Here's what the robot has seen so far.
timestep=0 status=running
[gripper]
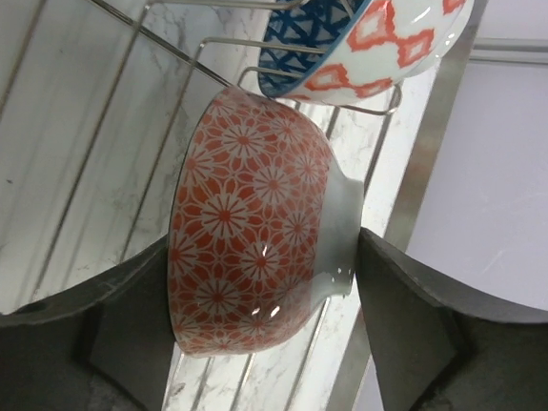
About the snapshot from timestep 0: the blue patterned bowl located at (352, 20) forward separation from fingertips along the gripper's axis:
28 mm
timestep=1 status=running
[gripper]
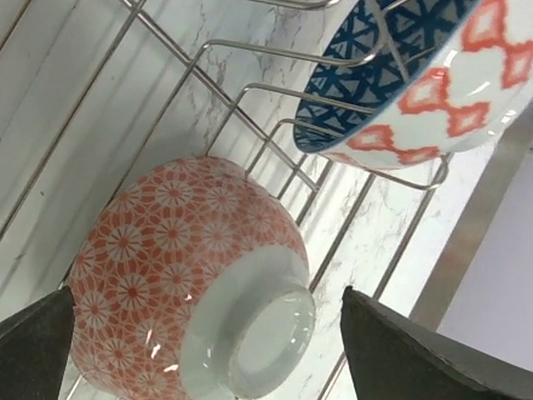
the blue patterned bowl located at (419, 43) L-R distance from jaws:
right 101 mm
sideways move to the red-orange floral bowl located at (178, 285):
left 9 mm
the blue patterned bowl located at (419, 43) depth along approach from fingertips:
131 mm
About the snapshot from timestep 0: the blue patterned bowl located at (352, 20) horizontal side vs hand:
right
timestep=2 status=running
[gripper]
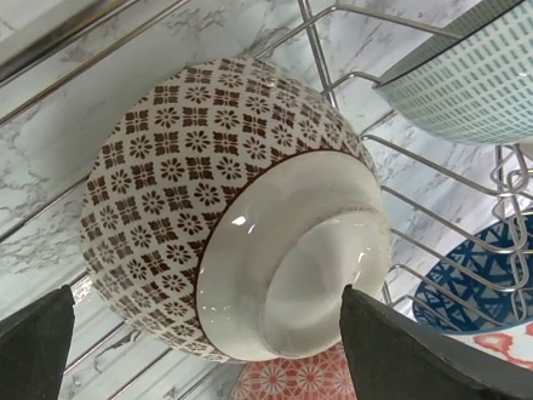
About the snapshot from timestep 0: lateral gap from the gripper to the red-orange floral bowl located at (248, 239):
left 6 mm
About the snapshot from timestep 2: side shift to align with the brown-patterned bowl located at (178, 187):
left 7 mm
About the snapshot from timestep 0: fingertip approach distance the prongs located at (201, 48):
101 mm
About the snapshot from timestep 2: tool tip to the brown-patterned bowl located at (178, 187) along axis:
17 mm
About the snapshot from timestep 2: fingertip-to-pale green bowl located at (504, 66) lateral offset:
right 80 mm
